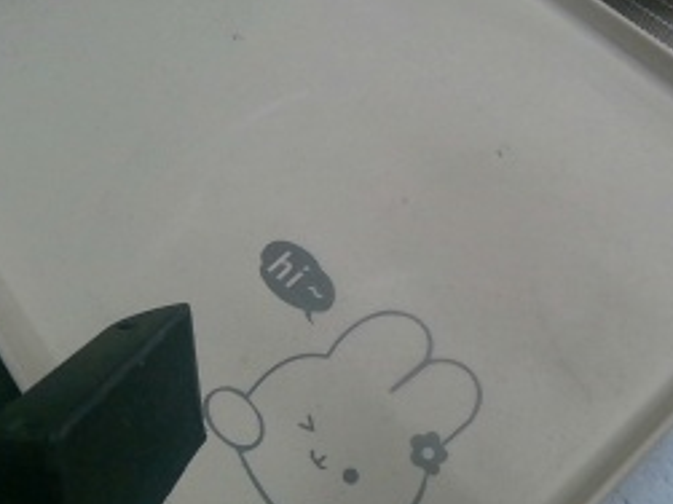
### Between the small dark speech bubble @ <296, 280> and the tray @ <459, 207>, what's the distance? Use cm.
6.5 centimeters

### Tell me how wide the small dark speech bubble @ <296, 280> is. Use cm.
1.8 centimeters

### How far away from the viewer does the small dark speech bubble @ <296, 280> sit? Use cm.
19.8 centimeters

